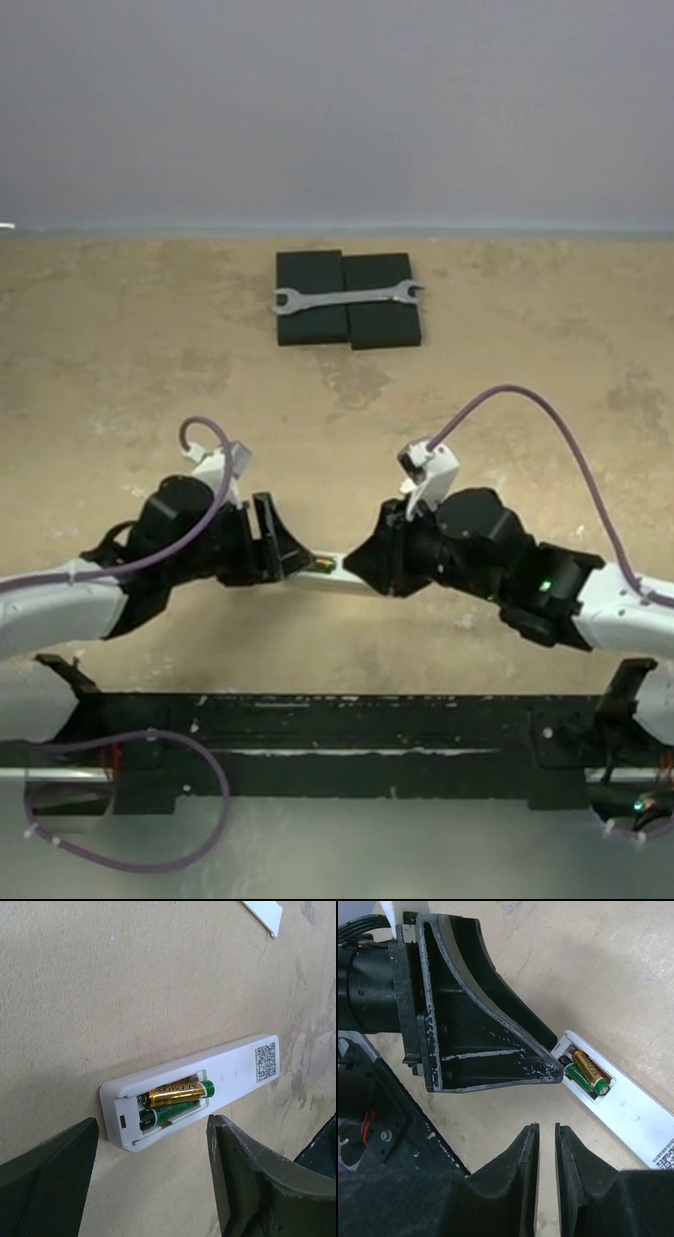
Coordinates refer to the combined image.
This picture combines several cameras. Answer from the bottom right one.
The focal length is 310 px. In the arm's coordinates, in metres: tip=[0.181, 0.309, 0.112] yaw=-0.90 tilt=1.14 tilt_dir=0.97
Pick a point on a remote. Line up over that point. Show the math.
Remote: at (655, 1125)
Where the gripper would land: (609, 1132)
Offset right in the picture ≈ 0.032 m
Offset up in the picture ≈ 0.003 m
Picture right, in the arm's axes = (cos(yaw), sin(yaw)) = (cos(-0.90), sin(-0.90)) = (0.622, -0.783)
Picture up, in the arm's axes = (-sin(yaw), cos(yaw)) = (0.783, 0.622)
Move = offset right · picture right + offset up · picture up = 0.032 · (0.622, -0.783) + 0.003 · (0.783, 0.622) = (0.022, -0.023) m
New position = tip + move = (0.181, 0.309) + (0.022, -0.023) = (0.203, 0.286) m
Distance to move = √(0.022² + (-0.023)²) = 0.032 m
Already lined up (within 0.02 m)? 0.032 ≥ 0.02, so no
